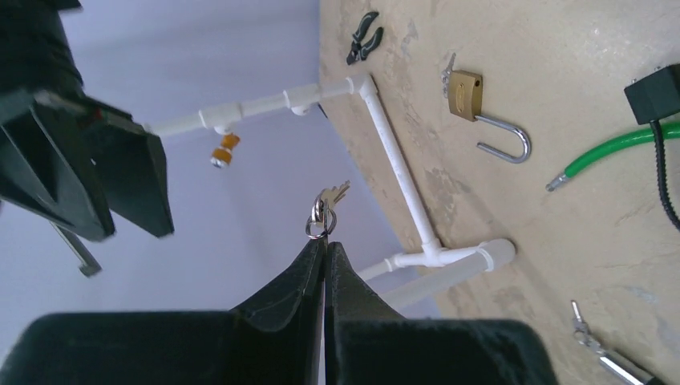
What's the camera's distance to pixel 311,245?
13.5 centimetres
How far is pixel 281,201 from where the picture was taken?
89.1 centimetres
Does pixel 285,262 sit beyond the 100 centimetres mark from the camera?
Nope
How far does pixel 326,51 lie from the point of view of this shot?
85.3 centimetres
